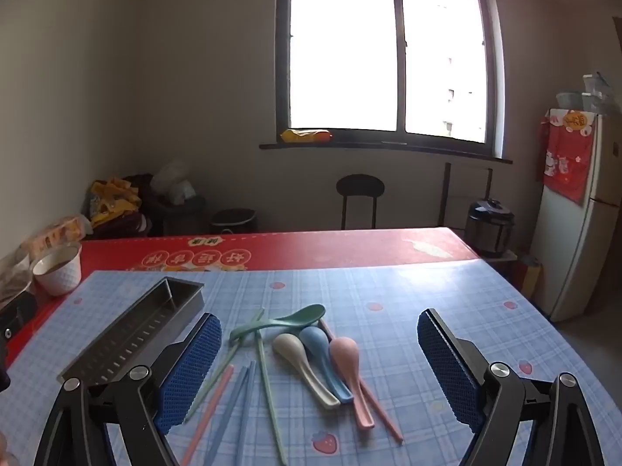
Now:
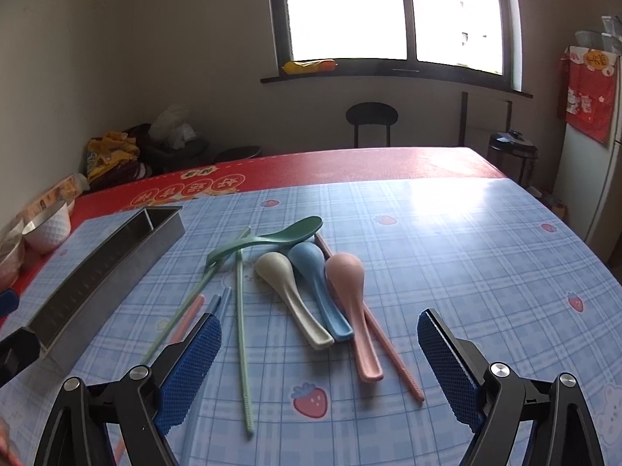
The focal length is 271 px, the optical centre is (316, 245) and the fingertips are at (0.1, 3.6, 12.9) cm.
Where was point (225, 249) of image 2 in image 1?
[246, 329]
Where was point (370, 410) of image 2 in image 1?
[366, 448]
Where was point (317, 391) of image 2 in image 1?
[329, 436]
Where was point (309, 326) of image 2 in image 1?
[320, 392]
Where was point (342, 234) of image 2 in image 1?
[340, 319]
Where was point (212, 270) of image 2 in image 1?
[237, 345]
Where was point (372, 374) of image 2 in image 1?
[367, 423]
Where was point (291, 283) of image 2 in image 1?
[304, 360]
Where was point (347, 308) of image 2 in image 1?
[348, 379]
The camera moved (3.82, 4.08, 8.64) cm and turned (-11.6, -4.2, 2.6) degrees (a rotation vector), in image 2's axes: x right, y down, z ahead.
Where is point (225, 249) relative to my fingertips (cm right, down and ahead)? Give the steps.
Match in image 1: (246, 329)
Lens distortion: small
Without the rotation = (246, 329) rotated by (11.6, 4.2, -2.6) degrees = (272, 273)
Shift in x = 272 - 225 = 47 px
Pixels from centre = 272 - 316 = -44 px
Depth = (focal length · move right - pixels from centre · move ahead) / shift = (271 · 3.82 - (-44) · 8.64) / 47 = (1035.22 - (-380.16)) / 47 = 1415.38 / 47 = 30.1 cm
Right of the camera ≈ -10.6 cm
Down from the camera ≈ 0.4 cm
Offset = (right, down, depth) - fingertips = (-10.6, 0.4, 30.1) - (0.1, 3.6, 12.9) = (-10.7, -3.2, 17.2) cm
Between the fingers? no
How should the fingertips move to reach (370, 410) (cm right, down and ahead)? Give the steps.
Match in image 1: (366, 448)
Lens distortion: too large to triangulate
Estimated depth ≈ 15.7 cm
Right of the camera ≈ 3.7 cm
Down from the camera ≈ 11.2 cm
Offset = (right, down, depth) - fingertips = (3.7, 11.2, 15.7) - (0.1, 3.6, 12.9) = (3.6, 7.6, 2.8) cm
Between the fingers? no
